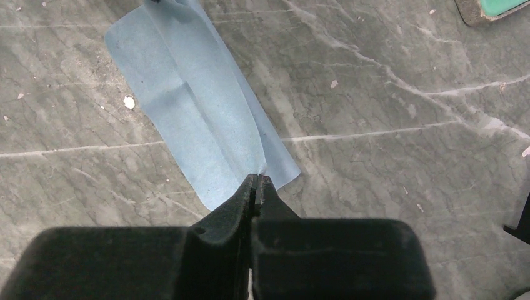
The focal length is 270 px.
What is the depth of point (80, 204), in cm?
18.1
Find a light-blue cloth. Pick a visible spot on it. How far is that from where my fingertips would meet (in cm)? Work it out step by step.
Where the fingertips would meet: pixel (259, 182), depth ≈ 14.9 cm
Light-blue cloth: pixel (170, 53), depth ≈ 16.9 cm
Ahead = object depth - fingertip depth = 16.9 - 14.9 = 2.0 cm
Right of the fingertips ≈ -5.6 cm
Down from the fingertips ≈ -7.8 cm
Straight-line distance = √(ahead² + right² + down²) = √(2.0² + (-5.6)² + (-7.8)²) = 9.8 cm
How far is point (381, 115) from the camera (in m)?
0.18
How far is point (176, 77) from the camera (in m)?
0.17
